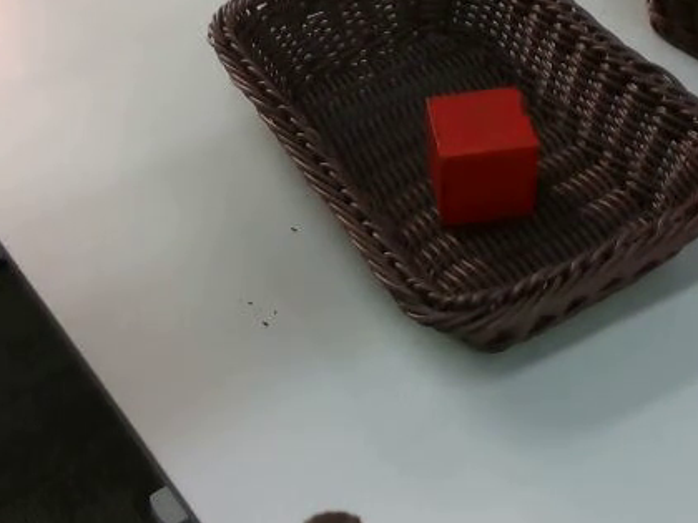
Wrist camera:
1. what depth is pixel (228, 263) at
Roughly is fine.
The depth is 544 mm.
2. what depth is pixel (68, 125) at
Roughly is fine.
The depth is 638 mm.
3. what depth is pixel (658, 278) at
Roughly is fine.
The depth is 512 mm.
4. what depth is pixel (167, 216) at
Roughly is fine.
The depth is 574 mm.
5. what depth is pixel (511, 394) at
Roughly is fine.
The depth is 468 mm.
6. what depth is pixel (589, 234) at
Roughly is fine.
The depth is 520 mm.
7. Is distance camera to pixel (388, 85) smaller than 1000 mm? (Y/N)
Y
